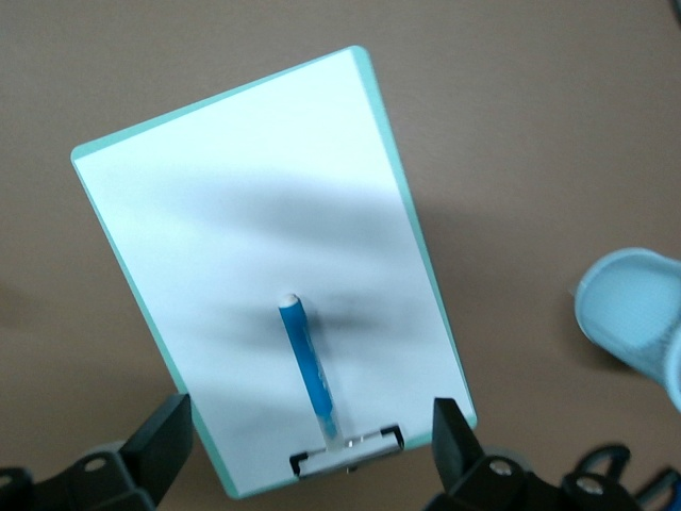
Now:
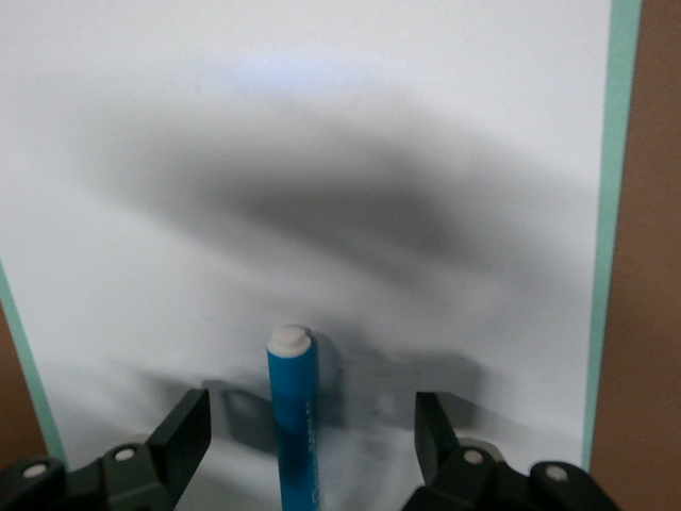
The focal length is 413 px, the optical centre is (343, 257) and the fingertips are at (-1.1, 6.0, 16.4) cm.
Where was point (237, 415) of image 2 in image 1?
[268, 332]
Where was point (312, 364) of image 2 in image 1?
[300, 308]
